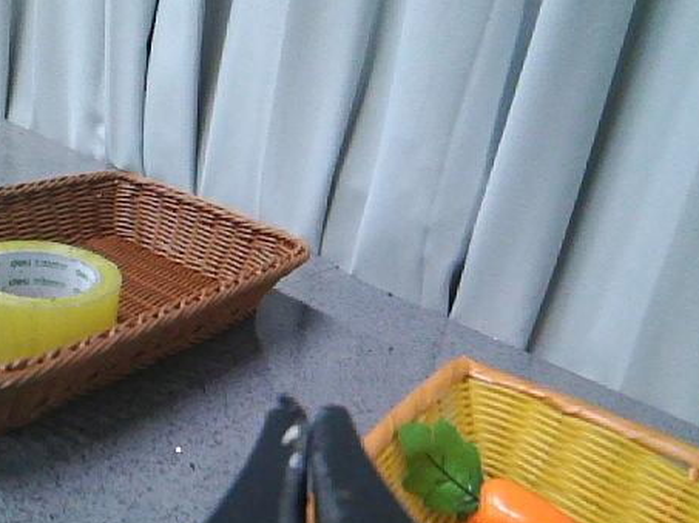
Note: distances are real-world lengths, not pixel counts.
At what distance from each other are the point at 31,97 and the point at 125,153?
0.658 feet

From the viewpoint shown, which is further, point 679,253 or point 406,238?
point 406,238

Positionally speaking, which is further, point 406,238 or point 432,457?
point 406,238

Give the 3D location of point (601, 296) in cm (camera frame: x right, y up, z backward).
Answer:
(22.1, -3.1, -68.1)

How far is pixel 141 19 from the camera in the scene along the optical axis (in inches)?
33.67

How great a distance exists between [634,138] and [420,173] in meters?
0.181

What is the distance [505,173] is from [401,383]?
0.209 meters

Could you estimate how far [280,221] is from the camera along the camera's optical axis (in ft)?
2.716

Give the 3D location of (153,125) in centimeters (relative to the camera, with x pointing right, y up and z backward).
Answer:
(-23.2, 16.1, -88.4)

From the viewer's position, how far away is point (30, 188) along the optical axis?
2.079 feet

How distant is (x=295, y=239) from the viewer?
642mm

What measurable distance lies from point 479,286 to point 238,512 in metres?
0.647

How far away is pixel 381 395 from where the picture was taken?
1.889ft

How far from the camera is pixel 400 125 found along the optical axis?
0.700 m

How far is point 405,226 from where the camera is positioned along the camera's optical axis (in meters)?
0.730

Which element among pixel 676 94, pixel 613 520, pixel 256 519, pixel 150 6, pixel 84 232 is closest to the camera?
pixel 256 519

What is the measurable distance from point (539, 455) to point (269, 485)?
429 mm

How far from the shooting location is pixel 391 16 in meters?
0.732

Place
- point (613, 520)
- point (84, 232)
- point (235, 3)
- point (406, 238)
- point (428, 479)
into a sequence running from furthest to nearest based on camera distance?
point (235, 3)
point (406, 238)
point (84, 232)
point (613, 520)
point (428, 479)

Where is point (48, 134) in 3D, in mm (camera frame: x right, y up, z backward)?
(-407, 171, -1004)

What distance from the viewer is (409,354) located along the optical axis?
25.57 inches

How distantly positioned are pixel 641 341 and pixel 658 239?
3.47 inches

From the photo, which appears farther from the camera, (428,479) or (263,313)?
(263,313)
